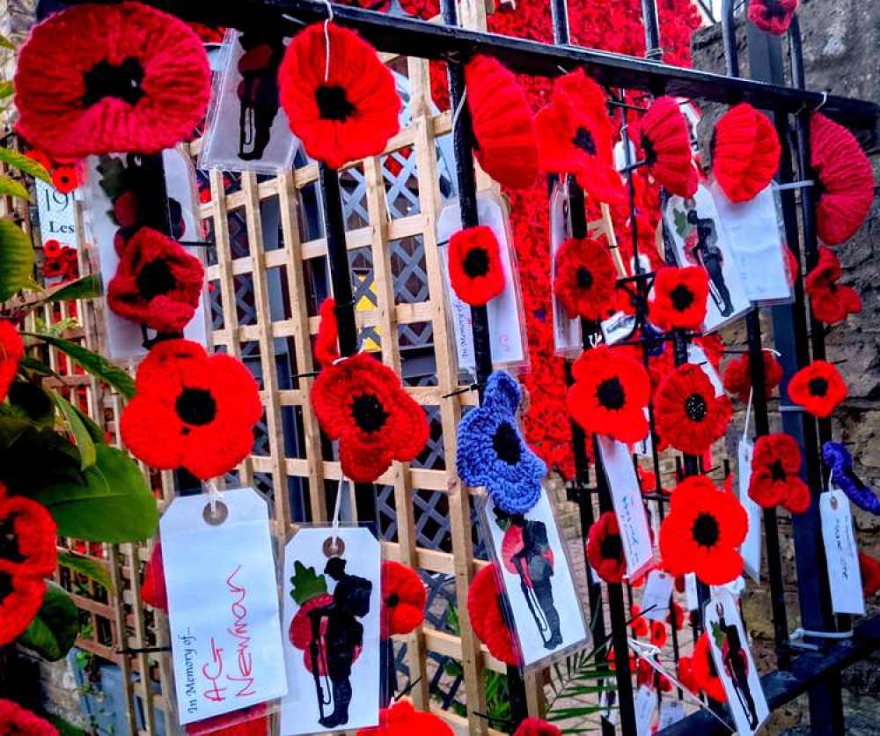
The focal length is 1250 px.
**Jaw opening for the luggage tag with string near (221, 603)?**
6.1 centimetres.

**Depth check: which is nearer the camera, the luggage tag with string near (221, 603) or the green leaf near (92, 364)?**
The luggage tag with string.

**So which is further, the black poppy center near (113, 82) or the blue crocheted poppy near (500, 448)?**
The blue crocheted poppy.

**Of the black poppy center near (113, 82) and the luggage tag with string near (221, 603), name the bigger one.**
The luggage tag with string.

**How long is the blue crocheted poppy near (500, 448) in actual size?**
8.8 centimetres.

